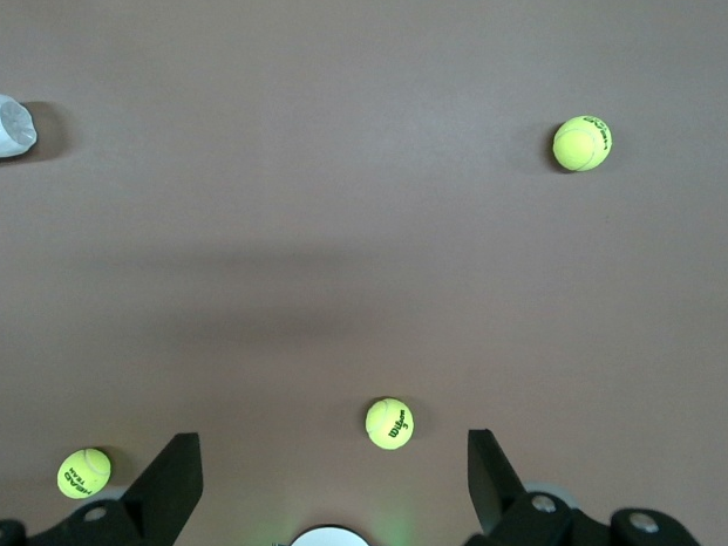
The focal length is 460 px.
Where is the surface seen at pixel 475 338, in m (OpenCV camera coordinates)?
(0.161, 0.094, 0.658)

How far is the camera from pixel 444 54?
0.581 m

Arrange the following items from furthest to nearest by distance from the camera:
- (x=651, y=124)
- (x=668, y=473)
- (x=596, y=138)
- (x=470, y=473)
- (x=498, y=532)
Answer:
(x=668, y=473)
(x=651, y=124)
(x=596, y=138)
(x=470, y=473)
(x=498, y=532)

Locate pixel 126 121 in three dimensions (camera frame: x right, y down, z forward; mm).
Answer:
(-320, -204, 605)

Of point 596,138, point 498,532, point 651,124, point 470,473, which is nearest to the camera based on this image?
point 498,532

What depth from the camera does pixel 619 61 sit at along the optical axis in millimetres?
578

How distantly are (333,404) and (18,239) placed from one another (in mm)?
512

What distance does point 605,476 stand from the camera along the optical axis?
700mm

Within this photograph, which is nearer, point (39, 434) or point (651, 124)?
point (651, 124)

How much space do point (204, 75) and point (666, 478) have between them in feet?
2.954

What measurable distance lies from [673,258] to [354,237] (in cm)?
44.7

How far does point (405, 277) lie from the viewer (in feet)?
2.106

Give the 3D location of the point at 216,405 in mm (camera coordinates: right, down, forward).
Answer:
(-225, 202, 688)

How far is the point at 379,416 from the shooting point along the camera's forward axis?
25.04 inches

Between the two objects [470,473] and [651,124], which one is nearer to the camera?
[470,473]

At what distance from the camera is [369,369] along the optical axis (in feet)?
2.203

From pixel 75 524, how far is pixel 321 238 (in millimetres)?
541

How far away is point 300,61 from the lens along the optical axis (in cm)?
58.6

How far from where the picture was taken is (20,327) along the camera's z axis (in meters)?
0.668

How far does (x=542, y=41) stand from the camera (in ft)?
1.887

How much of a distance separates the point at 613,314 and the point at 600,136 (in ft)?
0.849

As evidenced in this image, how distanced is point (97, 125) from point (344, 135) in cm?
33.3
